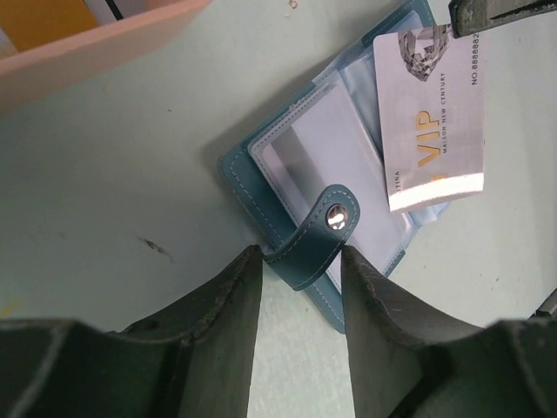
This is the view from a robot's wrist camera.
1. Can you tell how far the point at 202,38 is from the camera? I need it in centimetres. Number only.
14.0
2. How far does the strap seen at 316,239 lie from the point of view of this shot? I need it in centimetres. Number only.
13.7
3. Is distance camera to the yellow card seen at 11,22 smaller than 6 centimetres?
Nope.
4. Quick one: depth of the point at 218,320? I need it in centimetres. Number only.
7.9
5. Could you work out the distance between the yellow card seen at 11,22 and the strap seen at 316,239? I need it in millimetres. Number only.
108
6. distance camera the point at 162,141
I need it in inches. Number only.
5.3
